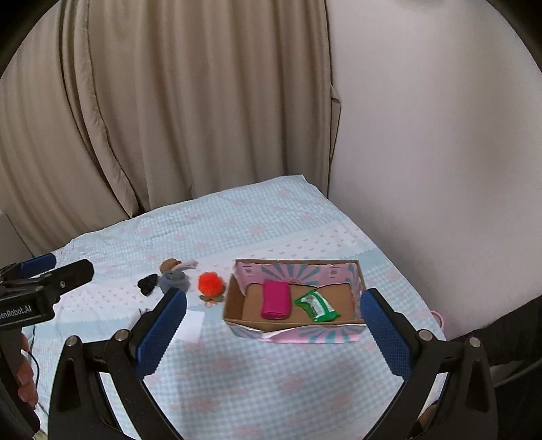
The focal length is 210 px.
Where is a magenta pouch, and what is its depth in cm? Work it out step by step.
Location: (276, 300)
Opposite edges: (262, 299), (291, 301)
Span in pixels = √((291 − 262)² + (301 − 299)²) = 29 px
Actual span ≈ 6.9 cm
Depth = focal length × actual span ÷ span in pixels = 210 × 6.9 ÷ 29 = 50.0 cm
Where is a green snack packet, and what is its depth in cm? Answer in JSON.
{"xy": [317, 305], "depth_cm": 44.6}
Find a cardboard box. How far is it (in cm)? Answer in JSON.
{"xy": [237, 294], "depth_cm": 49.1}
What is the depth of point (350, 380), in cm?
33.7
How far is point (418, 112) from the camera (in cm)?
42.5
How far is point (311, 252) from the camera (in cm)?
64.5
